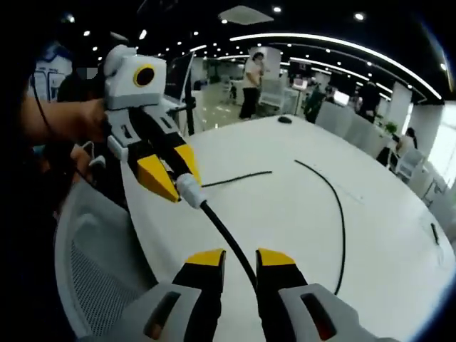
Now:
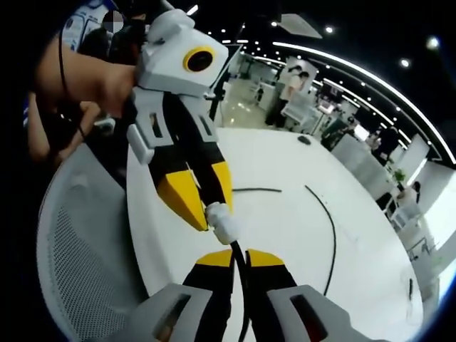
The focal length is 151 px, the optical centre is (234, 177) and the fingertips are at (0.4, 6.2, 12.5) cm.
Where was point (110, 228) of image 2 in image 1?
[121, 243]
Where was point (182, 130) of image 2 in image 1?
[147, 130]
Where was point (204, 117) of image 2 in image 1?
[164, 117]
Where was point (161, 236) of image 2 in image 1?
[166, 237]
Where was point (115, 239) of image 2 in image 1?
[127, 252]
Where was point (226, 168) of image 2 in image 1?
[190, 149]
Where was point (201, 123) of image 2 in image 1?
[162, 122]
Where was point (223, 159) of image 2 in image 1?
[184, 143]
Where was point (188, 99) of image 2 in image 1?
[148, 108]
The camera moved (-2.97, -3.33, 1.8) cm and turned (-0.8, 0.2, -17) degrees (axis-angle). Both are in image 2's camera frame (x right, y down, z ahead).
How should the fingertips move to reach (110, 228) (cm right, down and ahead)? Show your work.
Match in image 1: (121, 243)
Lens distortion: too large to triangulate
Depth by eye ≈ 20.7 cm
Right of the camera ≈ -23.9 cm
Down from the camera ≈ 9.9 cm
From the fingertips = (right, down, depth) - fingertips = (-23.9, 9.9, 20.7) - (0.4, 6.2, 12.5) = (-24.3, 3.7, 8.2) cm
Is that point where the fingertips would close? no
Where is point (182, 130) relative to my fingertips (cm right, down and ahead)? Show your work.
Match in image 1: (147, 130)
Lens distortion: too large to triangulate
Depth by eye ≈ 13.1 cm
Right of the camera ≈ -4.8 cm
Down from the camera ≈ -4.4 cm
From the fingertips = (right, down, depth) - fingertips = (-4.8, -4.4, 13.1) - (0.4, 6.2, 12.5) = (-5.2, -10.6, 0.6) cm
Is that point where the fingertips would close? no
